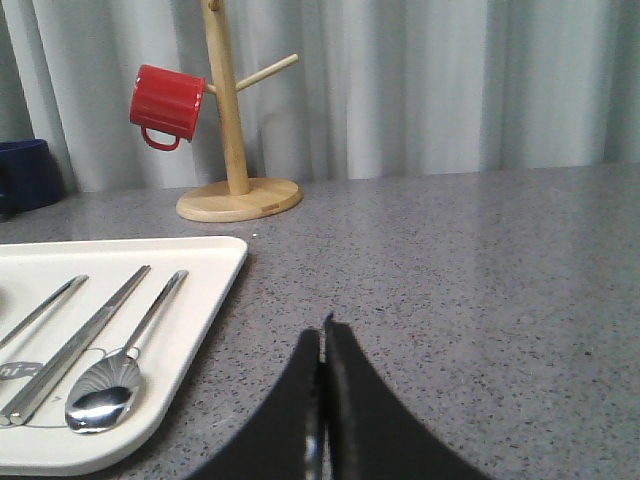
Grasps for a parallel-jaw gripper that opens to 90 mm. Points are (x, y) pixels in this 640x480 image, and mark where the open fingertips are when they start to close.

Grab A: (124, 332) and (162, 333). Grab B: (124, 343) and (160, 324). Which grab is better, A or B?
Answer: A

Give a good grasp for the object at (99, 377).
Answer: [[120, 338], [161, 337]]

